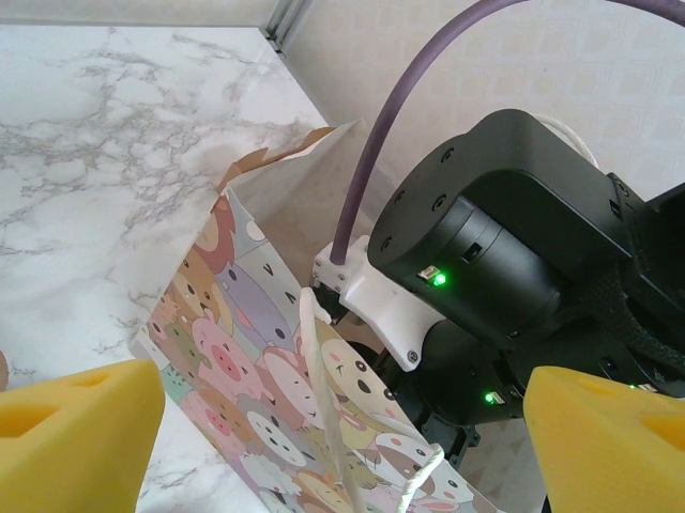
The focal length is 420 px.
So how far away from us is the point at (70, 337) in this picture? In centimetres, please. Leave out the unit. 35.0
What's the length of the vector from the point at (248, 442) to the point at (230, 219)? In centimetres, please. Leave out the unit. 20.3
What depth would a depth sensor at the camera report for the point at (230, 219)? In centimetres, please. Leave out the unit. 19.0
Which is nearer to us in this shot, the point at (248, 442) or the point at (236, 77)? point at (248, 442)
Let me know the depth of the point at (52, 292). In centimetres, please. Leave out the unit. 35.8
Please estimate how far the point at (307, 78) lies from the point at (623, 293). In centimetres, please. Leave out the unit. 74.8
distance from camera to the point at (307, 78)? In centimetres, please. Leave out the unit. 77.5
